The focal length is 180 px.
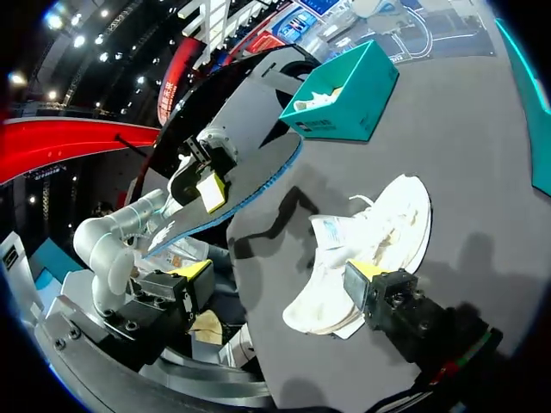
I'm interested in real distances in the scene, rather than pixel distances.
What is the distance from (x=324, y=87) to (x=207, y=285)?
83.9 centimetres

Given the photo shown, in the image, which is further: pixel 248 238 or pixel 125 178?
pixel 125 178

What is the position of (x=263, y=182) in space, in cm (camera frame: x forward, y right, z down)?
(15.7, -1.4, -1.3)

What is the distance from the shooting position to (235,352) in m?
0.721

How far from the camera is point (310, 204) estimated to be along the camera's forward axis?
49.7cm

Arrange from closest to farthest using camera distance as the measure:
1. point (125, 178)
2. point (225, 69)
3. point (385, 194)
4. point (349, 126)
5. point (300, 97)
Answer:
point (385, 194) < point (349, 126) < point (300, 97) < point (225, 69) < point (125, 178)

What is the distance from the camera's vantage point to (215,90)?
2156 millimetres

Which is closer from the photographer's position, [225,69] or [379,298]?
[379,298]

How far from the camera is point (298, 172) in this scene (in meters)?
0.644

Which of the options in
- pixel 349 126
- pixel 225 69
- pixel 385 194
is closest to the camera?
pixel 385 194

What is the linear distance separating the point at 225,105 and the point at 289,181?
85.08 inches

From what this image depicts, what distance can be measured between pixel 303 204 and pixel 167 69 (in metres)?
6.819

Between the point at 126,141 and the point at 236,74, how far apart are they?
456.9 cm

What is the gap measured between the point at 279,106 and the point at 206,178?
2.691 m

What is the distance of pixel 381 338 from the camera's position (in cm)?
17.8

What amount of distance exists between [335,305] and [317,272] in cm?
5.8

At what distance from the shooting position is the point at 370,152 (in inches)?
15.20

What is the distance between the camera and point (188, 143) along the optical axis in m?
0.211

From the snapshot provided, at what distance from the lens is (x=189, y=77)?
14.586 ft

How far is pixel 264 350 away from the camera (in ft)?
1.114

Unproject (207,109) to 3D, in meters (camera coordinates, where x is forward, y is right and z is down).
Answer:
(2.211, -0.998, -1.239)

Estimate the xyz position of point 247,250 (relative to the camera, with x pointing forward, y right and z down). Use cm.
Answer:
(68.1, -12.3, 20.5)

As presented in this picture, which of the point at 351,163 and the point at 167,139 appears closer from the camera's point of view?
the point at 351,163
